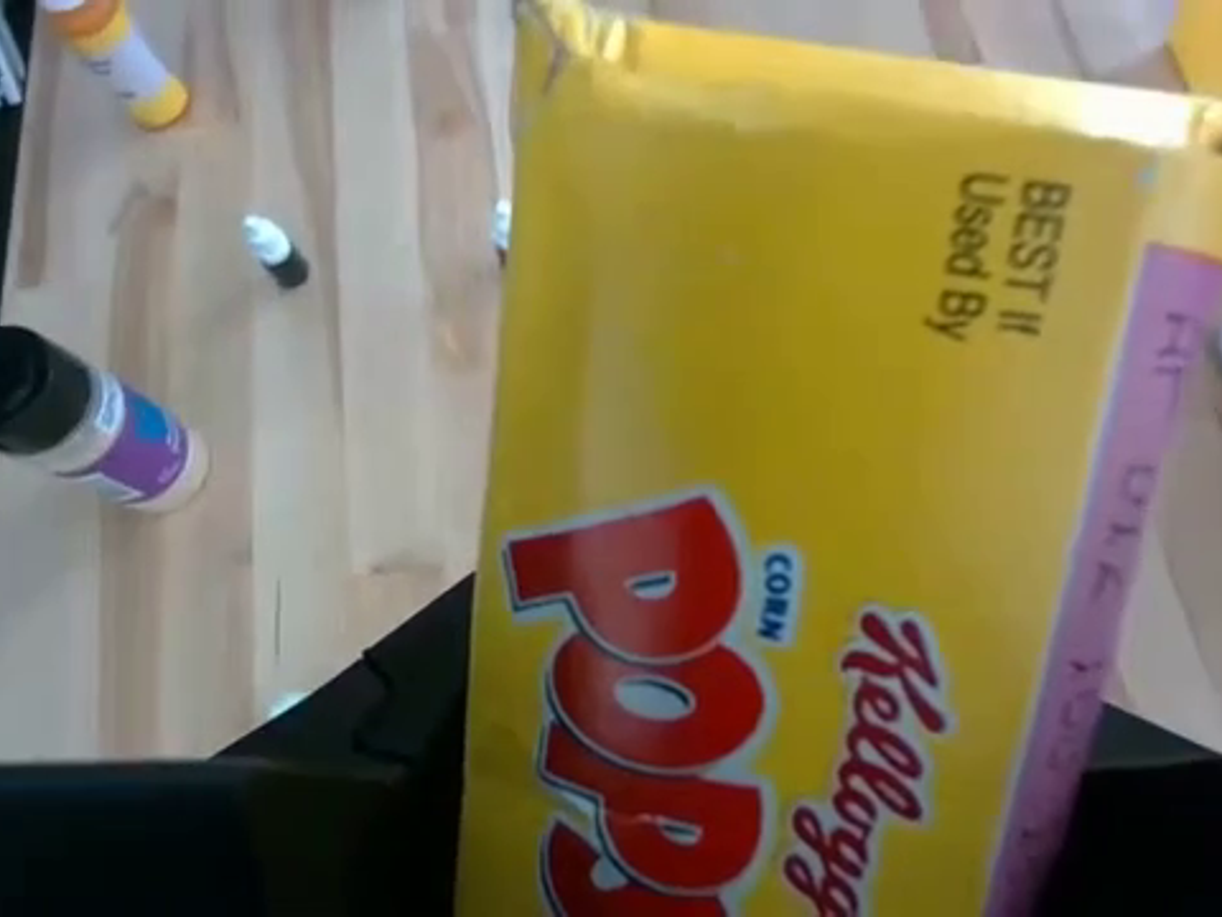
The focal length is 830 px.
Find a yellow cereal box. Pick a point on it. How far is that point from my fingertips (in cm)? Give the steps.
Where the fingertips would meet: pixel (669, 593), depth ≈ 10.9 cm
Yellow cereal box: pixel (866, 258), depth ≈ 4.7 cm
Forward = object depth − fingertip depth = 4.7 − 10.9 = -6.2 cm
Right of the fingertips ≈ 0.5 cm
Down from the fingertips ≈ -2.9 cm
Total distance = √(forward² + right² + down²) = √((-6.2)² + 0.5² + (-2.9)²) = 6.9 cm
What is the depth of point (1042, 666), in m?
0.048
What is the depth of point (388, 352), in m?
0.412
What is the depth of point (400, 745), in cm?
6.0
